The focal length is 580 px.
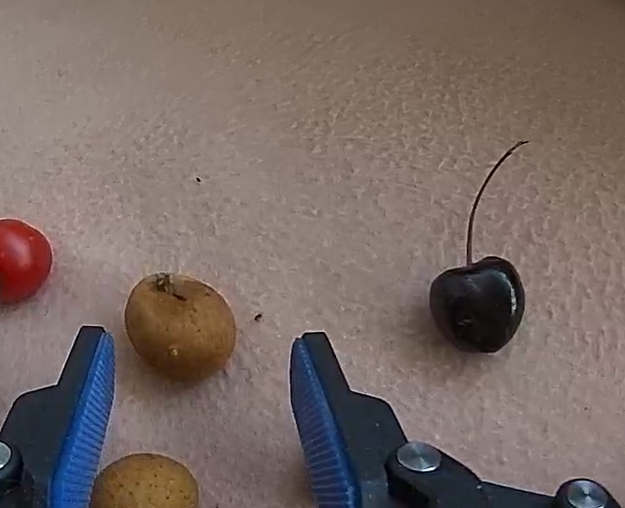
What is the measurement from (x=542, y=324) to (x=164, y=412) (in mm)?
107

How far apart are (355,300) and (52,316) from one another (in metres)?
0.089

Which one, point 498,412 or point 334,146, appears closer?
point 498,412

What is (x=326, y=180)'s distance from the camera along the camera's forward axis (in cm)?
17.9

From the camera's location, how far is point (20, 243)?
0.154 meters

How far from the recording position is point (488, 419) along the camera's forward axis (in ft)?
0.477

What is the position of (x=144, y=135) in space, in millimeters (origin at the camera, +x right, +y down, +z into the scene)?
(-57, -40, 189)

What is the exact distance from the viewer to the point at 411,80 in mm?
194

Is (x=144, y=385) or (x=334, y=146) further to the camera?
(x=334, y=146)

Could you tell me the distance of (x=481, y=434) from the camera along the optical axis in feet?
0.472

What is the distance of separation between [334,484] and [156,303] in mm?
72

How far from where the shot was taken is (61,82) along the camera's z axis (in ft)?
0.662

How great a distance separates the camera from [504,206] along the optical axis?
0.564 feet

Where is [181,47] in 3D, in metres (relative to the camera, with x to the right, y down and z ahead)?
(-0.048, -0.078, 0.206)

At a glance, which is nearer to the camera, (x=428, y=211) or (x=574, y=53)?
(x=428, y=211)

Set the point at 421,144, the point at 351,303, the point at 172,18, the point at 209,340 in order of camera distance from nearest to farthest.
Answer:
the point at 209,340 < the point at 351,303 < the point at 421,144 < the point at 172,18

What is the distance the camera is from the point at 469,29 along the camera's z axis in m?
0.202

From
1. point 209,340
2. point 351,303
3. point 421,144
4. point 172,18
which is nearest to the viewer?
point 209,340

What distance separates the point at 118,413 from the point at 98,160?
0.284ft

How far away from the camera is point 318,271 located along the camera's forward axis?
166 mm

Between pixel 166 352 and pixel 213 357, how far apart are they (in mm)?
12

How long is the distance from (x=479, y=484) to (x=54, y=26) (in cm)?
23.2

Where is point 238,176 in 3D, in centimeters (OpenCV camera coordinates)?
(-2.3, -2.4, 18.0)
